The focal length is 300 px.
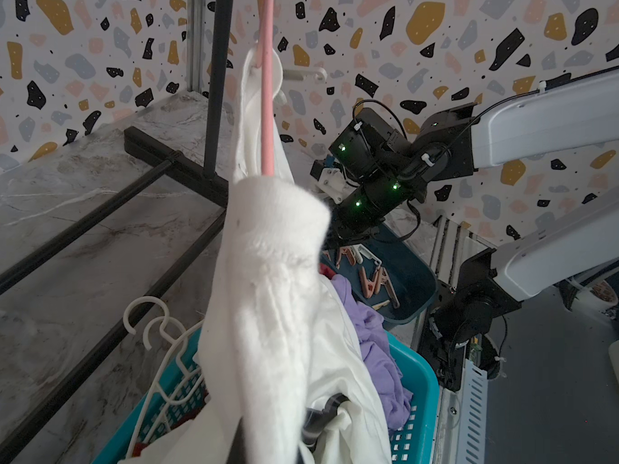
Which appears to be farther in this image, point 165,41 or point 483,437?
point 165,41

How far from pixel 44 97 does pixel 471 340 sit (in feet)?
2.803

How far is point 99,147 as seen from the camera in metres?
0.572

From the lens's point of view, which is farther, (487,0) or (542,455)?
(487,0)

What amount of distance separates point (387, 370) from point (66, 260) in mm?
464

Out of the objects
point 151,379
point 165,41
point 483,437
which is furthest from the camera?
point 165,41

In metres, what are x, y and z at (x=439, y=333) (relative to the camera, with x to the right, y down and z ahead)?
(0.212, 0.162, 0.531)

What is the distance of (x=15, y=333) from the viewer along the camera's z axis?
12.77 inches

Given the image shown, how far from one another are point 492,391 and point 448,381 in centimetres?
9.2

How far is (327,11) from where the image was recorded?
2.184 ft

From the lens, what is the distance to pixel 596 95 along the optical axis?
0.325 meters

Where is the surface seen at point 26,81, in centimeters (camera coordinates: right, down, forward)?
(-46.7, -23.3, 46.7)

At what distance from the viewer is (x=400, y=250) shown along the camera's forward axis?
0.589 meters

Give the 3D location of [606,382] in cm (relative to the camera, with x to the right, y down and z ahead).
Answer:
(54.6, 26.6, 62.4)

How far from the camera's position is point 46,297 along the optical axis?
0.364m

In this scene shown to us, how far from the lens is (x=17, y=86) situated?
457mm

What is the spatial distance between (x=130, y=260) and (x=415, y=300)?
48.8 centimetres

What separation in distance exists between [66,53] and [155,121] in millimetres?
194

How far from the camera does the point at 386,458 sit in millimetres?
250

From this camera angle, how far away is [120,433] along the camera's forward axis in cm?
23.1

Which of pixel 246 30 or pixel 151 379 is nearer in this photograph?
pixel 151 379

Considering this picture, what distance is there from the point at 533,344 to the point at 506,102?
47.4 cm

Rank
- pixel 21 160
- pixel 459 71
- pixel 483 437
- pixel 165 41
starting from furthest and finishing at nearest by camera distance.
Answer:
pixel 165 41 > pixel 459 71 > pixel 21 160 > pixel 483 437
